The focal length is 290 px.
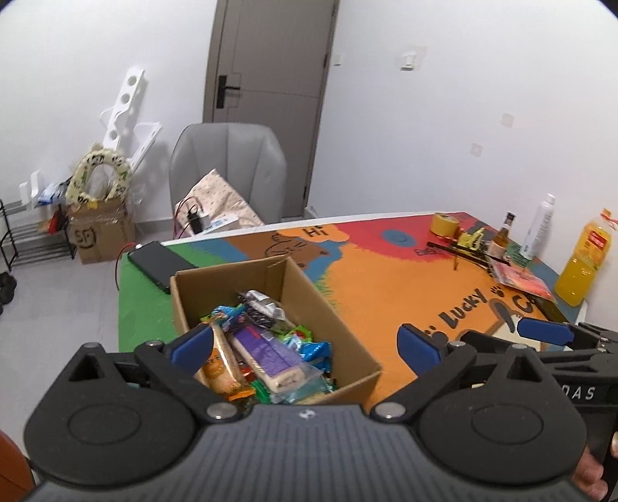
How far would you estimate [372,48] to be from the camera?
1.412 metres

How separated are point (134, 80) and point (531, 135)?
6.826ft

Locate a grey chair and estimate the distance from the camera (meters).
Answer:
[228, 170], 1.146 meters

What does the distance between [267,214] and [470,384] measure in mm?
1147

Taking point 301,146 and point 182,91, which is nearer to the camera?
point 182,91

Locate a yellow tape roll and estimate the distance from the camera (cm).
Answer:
[444, 224], 77.4 cm

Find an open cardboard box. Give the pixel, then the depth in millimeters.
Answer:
(328,309), 324 millimeters

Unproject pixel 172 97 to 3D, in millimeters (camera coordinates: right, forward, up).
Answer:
(-868, 1525, 1049)

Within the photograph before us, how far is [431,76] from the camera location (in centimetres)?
111.0

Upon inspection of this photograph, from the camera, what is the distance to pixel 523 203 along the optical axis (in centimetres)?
85.8

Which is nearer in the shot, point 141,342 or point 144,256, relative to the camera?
point 141,342

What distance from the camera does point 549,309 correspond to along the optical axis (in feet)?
1.718

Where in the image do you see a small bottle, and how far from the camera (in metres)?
(502,236), 0.681 metres

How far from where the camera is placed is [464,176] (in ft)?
3.588

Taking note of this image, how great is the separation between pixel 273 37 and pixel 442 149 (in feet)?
4.605

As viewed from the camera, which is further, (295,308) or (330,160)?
(330,160)

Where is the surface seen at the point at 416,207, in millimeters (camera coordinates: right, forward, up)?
(570, 1388, 262)

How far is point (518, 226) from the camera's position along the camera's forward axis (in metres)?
0.895

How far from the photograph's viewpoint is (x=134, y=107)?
4.677ft

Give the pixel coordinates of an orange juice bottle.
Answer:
[583,267]

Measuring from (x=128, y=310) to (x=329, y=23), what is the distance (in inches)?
89.81

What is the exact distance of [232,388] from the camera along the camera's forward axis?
261 mm

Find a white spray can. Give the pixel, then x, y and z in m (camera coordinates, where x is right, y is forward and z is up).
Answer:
(539, 228), at (0.777, 0.722, 0.099)
